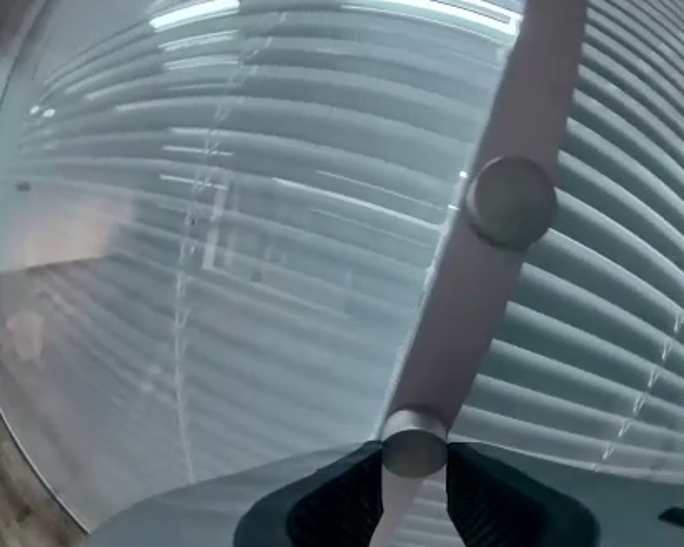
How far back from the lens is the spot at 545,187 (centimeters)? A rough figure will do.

7 centimetres

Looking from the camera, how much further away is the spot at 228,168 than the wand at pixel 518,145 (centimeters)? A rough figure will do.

7 centimetres

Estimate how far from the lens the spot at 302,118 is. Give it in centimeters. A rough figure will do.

14 centimetres

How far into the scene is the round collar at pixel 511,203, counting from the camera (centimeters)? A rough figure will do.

7 centimetres

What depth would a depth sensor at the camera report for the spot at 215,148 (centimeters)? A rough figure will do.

15 centimetres

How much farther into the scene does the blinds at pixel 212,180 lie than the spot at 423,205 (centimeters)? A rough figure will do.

3 centimetres

